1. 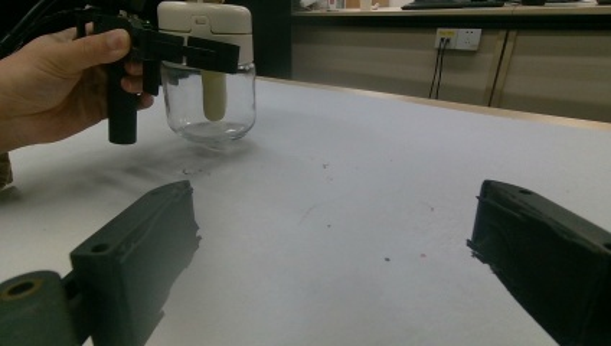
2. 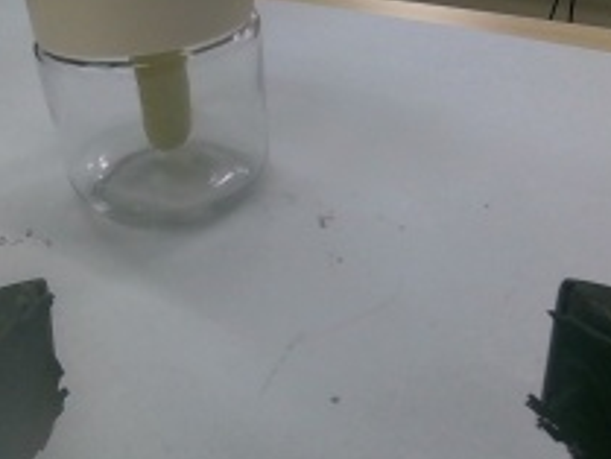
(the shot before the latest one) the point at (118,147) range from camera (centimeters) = 35.5
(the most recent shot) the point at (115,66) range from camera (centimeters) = 21.0
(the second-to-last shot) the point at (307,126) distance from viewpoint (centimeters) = 38.5
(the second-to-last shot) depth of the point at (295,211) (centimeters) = 23.5
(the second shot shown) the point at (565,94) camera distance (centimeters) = 33.3
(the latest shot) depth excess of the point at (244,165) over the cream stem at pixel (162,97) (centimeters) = 3.3
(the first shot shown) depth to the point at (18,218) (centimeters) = 24.3
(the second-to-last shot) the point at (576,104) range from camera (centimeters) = 118.6
